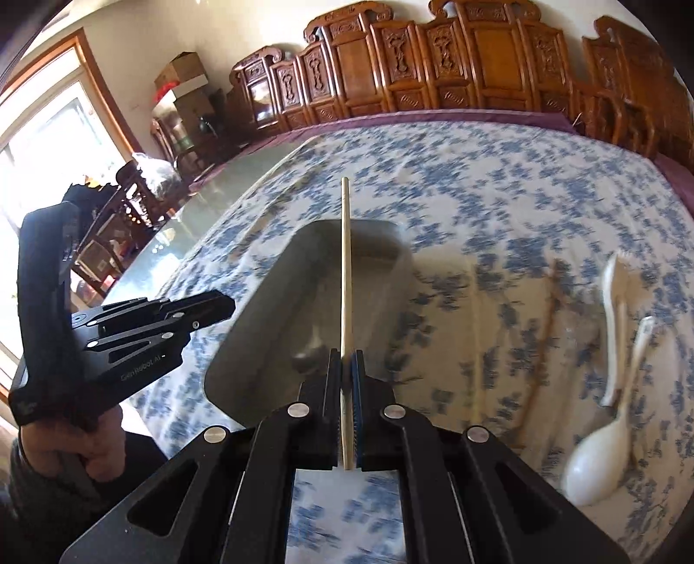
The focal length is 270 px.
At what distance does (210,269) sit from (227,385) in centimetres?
25.0

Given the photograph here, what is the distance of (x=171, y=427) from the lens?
0.741ft

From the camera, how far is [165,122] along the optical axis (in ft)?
4.34

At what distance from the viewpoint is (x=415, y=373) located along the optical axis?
0.648 ft

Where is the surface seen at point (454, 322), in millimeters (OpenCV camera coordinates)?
(93, 26, 213)

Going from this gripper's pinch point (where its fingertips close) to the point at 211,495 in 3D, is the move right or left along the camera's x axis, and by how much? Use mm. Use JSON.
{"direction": "left", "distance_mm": 34}

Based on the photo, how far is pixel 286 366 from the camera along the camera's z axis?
237mm

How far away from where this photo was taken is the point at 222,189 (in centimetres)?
67.0

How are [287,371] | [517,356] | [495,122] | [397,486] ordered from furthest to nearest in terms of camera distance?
[495,122], [287,371], [517,356], [397,486]

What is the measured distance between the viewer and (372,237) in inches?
10.45

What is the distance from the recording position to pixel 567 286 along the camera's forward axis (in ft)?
0.62

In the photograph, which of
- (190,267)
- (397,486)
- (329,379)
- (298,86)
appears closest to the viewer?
(329,379)

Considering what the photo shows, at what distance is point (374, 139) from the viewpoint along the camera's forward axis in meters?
0.54

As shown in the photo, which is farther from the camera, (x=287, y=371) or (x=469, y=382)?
(x=287, y=371)

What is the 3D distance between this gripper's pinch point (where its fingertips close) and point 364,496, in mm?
108

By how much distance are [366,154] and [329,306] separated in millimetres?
380

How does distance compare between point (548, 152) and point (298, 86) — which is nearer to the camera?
point (548, 152)

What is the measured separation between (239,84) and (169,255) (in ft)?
5.30

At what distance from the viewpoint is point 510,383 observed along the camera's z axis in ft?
0.54

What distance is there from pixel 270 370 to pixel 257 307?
6.1 centimetres

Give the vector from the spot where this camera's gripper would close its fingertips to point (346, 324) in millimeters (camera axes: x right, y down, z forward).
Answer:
(-1, -20, 10)

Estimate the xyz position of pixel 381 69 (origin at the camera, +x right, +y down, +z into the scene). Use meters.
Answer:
(0.175, -1.079, 0.949)

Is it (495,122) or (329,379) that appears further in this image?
(495,122)

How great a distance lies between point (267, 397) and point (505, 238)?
0.29 meters

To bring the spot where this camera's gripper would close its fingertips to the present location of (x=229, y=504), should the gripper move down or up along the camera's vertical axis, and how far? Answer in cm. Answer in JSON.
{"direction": "down", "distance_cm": 2.2}

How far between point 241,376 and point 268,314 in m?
0.07

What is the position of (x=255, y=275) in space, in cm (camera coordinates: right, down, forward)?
(-12.0, -2.3, 34.2)
